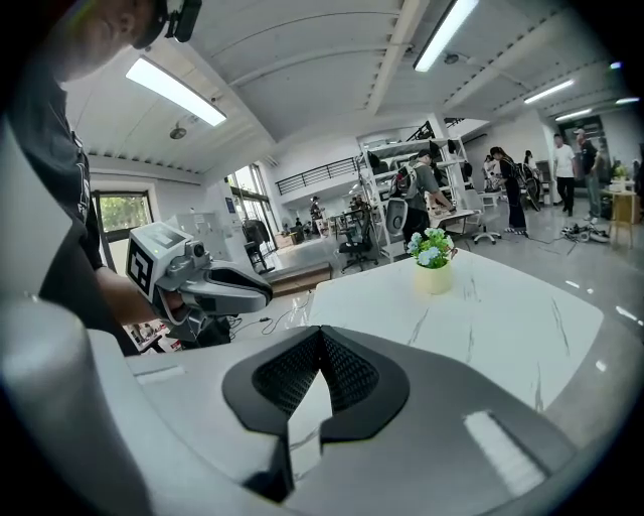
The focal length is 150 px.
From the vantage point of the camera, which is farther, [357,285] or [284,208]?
[284,208]

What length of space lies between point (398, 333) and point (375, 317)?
0.086 meters

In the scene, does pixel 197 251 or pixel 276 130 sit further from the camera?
pixel 276 130

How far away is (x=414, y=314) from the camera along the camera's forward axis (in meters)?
0.346

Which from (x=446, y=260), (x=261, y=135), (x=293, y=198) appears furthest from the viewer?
(x=293, y=198)

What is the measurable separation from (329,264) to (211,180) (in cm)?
315.6

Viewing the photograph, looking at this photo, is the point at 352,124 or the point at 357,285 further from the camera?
the point at 352,124

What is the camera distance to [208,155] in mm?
2130

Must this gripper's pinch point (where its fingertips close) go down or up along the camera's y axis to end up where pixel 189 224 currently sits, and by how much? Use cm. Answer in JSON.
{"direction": "up", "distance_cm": 46.2}

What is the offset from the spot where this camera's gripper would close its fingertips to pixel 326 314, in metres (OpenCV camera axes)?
(0.014, 0.160, 0.370)

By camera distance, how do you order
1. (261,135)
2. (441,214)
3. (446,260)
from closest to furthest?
1. (446,260)
2. (441,214)
3. (261,135)

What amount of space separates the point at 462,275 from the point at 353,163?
15.779 feet

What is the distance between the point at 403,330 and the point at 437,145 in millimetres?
2953

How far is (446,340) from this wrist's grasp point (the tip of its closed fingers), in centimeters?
32.0

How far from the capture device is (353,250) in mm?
2570

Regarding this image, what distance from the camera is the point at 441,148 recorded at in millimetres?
2333

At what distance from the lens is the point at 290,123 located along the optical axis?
219.1 centimetres

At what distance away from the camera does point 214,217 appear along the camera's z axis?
2.517 meters

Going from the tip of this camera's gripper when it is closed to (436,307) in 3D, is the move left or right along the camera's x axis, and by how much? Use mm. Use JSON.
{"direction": "right", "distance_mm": 301}

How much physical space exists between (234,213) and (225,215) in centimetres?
42.1

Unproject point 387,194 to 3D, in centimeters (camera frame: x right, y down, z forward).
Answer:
(104.2, -92.8, 230.1)

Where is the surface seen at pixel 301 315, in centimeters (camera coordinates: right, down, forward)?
(-29.2, 82.8, 181.5)

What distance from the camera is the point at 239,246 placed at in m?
3.093

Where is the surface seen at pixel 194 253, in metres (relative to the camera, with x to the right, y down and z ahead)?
(-0.177, 0.004, 0.170)

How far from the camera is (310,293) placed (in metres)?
2.341

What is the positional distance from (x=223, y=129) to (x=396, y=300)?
9.721 feet

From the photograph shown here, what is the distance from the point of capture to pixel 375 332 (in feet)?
1.118
